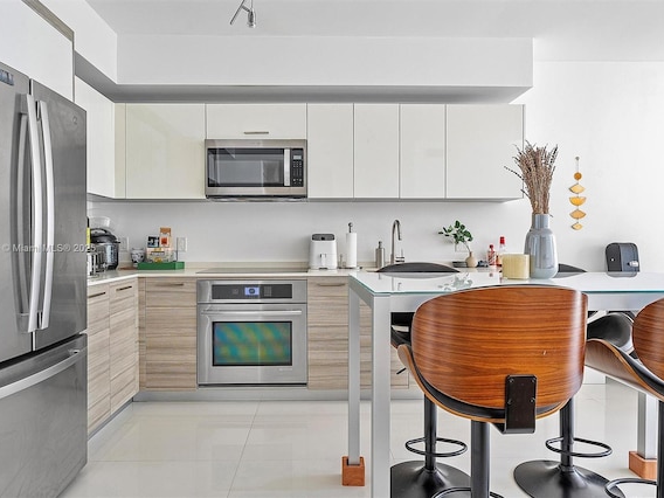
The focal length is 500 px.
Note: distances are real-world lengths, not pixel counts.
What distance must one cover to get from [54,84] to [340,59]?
1935mm

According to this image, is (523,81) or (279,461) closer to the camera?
(279,461)

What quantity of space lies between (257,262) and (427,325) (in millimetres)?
2769

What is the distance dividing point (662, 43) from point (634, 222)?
1375 millimetres

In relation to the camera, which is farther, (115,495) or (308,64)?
(308,64)

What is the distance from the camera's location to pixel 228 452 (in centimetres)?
258

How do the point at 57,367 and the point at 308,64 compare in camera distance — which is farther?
the point at 308,64

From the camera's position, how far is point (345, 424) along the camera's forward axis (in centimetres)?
299

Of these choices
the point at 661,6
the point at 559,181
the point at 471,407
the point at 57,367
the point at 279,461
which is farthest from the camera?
the point at 559,181

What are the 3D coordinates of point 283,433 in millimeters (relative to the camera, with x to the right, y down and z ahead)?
(-278, 1052, 2859)

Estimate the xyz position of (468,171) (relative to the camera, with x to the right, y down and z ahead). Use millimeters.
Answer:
(1007, -576, 3740)

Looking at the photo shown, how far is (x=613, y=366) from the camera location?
5.35 ft

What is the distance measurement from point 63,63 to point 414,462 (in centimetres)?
267

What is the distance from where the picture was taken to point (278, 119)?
3.68 metres

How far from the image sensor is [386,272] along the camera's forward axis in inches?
98.2

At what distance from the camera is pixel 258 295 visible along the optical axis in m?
3.43

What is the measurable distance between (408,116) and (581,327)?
2.56 meters

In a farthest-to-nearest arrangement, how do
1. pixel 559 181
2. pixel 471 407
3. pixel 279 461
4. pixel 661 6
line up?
1. pixel 559 181
2. pixel 661 6
3. pixel 279 461
4. pixel 471 407

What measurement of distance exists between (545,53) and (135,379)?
3.87 metres

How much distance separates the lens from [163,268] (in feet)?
12.3

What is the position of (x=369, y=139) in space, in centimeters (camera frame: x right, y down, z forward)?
(28, -81, 371)

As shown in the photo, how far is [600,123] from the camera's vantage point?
4.15m

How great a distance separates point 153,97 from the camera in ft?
12.8
